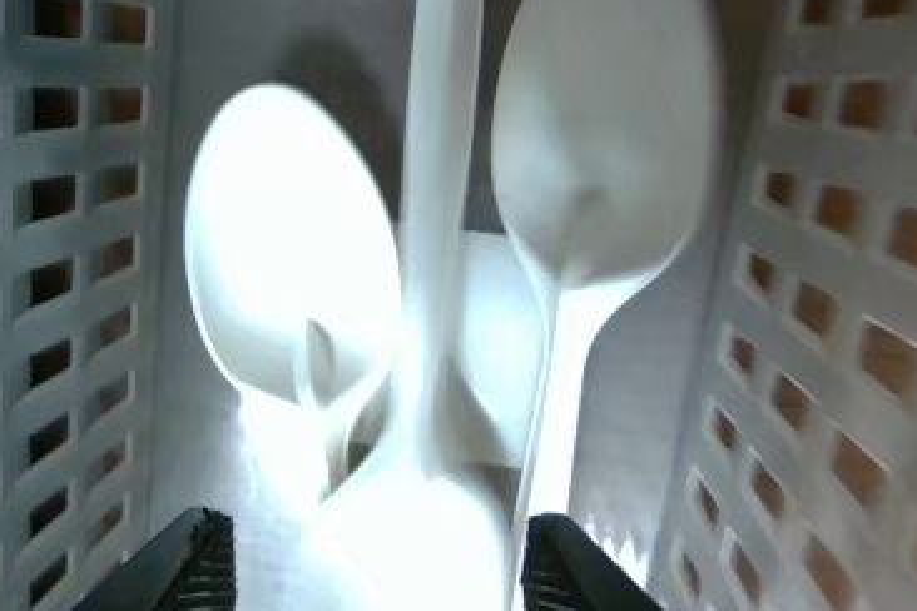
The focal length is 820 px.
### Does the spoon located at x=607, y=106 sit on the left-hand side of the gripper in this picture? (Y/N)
N

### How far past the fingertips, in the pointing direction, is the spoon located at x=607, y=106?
About 61 mm along the axis.

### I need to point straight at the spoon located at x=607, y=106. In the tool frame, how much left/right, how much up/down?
You'd move 38 mm to the right and 41 mm up.

